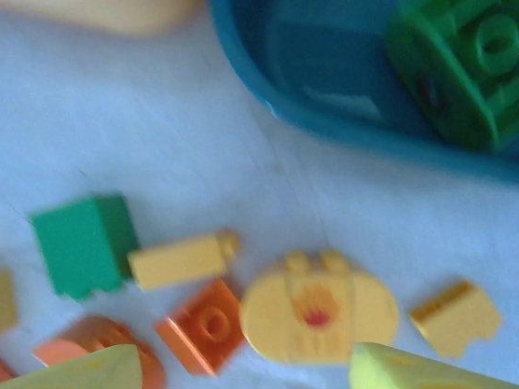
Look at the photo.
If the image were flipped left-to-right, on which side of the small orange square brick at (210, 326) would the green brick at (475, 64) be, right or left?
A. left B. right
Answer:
A.
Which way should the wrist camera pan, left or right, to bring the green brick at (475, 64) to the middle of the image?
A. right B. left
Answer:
A.
